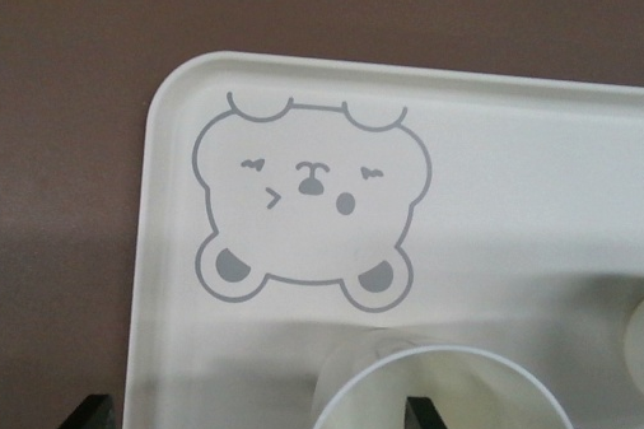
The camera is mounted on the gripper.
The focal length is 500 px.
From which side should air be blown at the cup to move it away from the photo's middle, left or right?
left
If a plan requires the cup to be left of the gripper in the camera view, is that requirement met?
no
